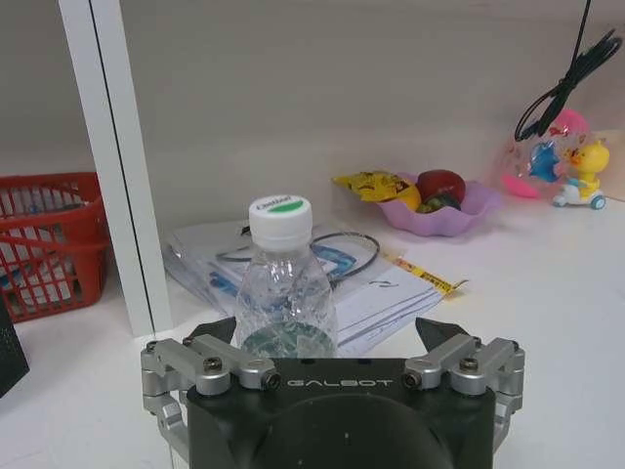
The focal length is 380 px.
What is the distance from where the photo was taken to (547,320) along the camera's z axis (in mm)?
381

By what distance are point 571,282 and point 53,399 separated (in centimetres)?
53.7

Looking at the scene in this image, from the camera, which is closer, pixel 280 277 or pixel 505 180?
pixel 280 277

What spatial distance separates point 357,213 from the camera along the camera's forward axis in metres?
0.65

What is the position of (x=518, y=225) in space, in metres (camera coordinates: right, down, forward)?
(0.341, -0.019, 0.614)

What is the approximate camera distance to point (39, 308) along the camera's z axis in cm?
37.7

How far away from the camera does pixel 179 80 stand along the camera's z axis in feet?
1.63

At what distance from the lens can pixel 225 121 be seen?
1.770 ft

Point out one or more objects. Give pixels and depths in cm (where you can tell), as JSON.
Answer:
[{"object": "pink fruit bowl", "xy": [440, 204]}, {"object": "cable", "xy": [377, 251]}, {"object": "bottle", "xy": [285, 288], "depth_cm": 21.0}]

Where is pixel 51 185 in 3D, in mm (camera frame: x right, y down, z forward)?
(-318, -65, 471)

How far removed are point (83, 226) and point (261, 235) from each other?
0.829 feet

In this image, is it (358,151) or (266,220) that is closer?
(266,220)

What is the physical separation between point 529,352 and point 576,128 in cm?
55.6

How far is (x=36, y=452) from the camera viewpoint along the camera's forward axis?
249 millimetres

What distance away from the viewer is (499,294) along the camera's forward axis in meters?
0.43

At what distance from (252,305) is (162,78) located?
396mm

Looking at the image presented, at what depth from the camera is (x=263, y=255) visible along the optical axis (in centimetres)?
20.7

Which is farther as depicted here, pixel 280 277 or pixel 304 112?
pixel 304 112
